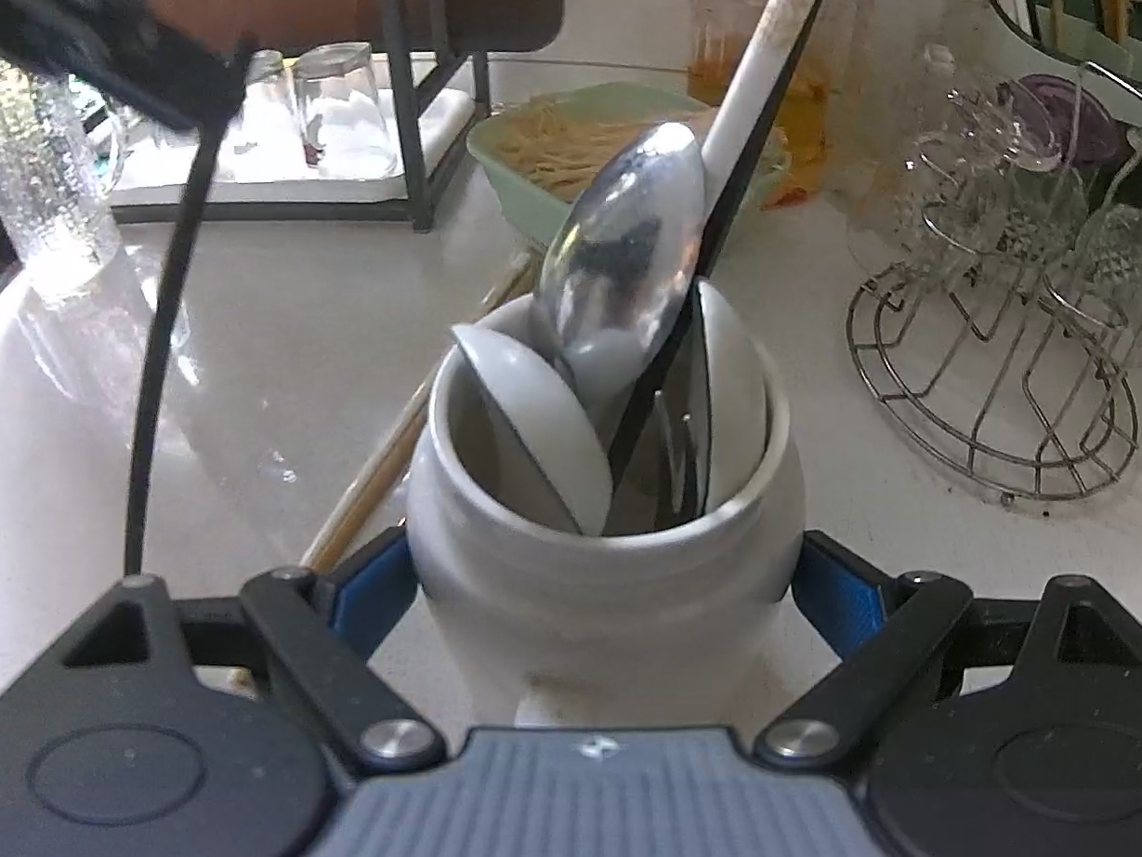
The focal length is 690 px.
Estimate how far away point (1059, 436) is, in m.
0.278
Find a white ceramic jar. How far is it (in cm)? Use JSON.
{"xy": [562, 628], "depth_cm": 9.7}
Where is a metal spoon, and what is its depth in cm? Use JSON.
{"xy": [619, 263], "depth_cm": 10.8}
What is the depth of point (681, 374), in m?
0.109
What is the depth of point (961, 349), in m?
0.320
